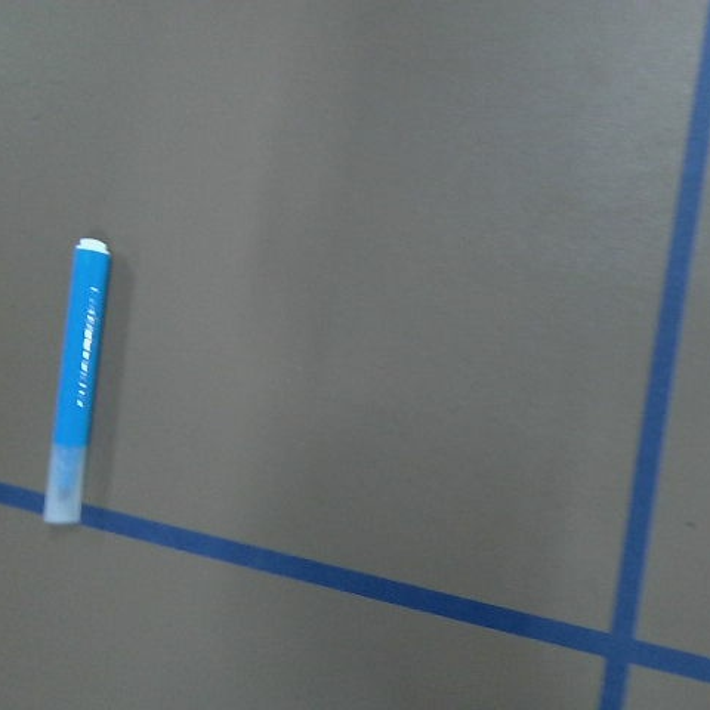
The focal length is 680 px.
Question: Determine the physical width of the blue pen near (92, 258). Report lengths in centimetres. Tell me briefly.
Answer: The blue pen near (92, 258) measures 1.8 centimetres across.

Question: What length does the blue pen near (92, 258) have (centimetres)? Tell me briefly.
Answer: The longest measurement of the blue pen near (92, 258) is around 14.2 centimetres.

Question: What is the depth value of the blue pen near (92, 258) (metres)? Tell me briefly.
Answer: From where the picture was taken, the blue pen near (92, 258) is about 0.343 metres away.

